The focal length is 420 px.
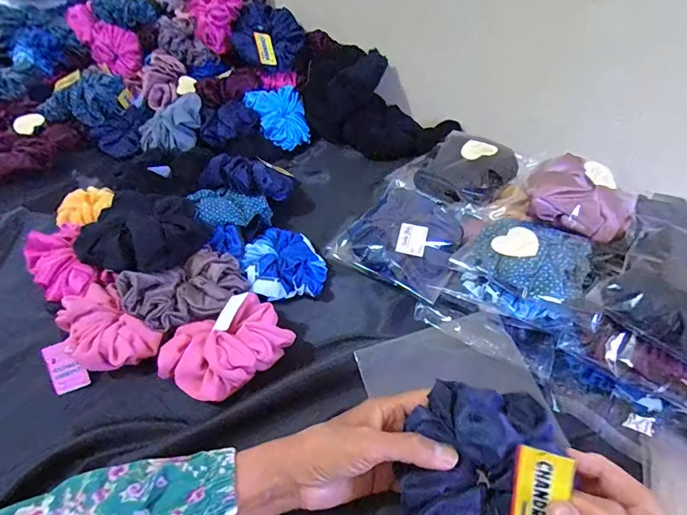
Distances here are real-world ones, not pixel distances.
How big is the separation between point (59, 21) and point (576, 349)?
43.71 inches

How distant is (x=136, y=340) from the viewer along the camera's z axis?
408mm

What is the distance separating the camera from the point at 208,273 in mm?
450

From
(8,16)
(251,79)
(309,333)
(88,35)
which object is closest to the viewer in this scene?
(309,333)

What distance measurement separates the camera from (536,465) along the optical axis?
253 millimetres

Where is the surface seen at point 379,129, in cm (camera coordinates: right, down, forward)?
(6.2, -22.4, 74.1)

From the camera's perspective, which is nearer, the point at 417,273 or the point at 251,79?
the point at 417,273

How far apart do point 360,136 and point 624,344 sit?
520 millimetres

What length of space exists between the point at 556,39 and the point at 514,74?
0.236 ft

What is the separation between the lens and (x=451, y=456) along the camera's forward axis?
0.927 ft

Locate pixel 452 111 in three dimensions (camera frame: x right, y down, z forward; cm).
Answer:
(19.2, -25.6, 74.8)

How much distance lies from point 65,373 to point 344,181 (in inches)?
17.96

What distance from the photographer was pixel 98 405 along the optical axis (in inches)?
15.52

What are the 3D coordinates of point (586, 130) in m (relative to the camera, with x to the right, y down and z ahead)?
(0.361, -0.189, 0.633)

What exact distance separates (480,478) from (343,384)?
0.509 ft

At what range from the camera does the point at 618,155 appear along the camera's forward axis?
0.624 m

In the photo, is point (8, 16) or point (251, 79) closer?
point (251, 79)

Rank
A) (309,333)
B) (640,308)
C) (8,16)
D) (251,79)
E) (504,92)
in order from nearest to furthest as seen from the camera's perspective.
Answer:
1. (640,308)
2. (309,333)
3. (504,92)
4. (251,79)
5. (8,16)

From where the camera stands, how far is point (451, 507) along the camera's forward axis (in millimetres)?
269

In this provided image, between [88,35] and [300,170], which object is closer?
[300,170]

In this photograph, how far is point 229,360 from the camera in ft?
1.288

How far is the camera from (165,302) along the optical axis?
41.7 cm

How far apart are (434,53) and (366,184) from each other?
0.878ft
